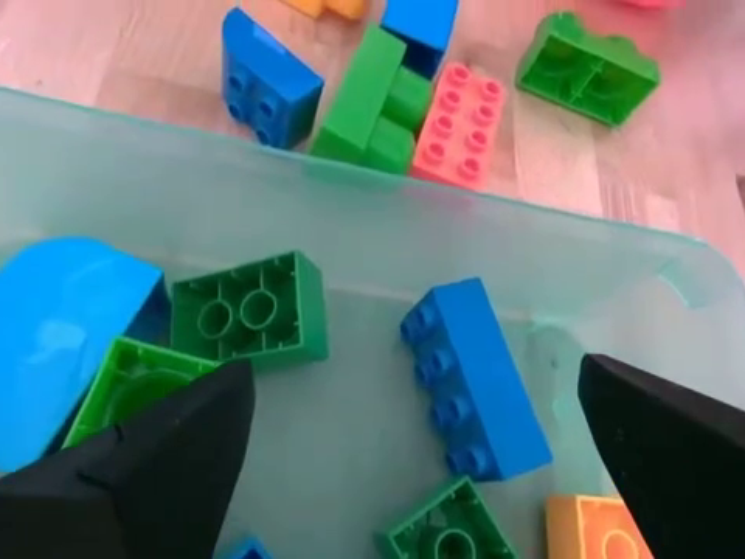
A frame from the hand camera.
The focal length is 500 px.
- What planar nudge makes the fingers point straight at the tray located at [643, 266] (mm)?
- 85 mm to the right / 3 mm up
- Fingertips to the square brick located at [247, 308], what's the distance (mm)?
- Roughly 70 mm
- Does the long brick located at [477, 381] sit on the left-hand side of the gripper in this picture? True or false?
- False
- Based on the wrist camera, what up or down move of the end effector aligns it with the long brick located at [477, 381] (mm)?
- 29 mm down
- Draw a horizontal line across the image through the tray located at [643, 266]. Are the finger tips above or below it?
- Below
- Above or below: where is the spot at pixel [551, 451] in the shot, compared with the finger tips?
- Below
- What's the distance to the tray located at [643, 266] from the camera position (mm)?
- Roughly 172 mm
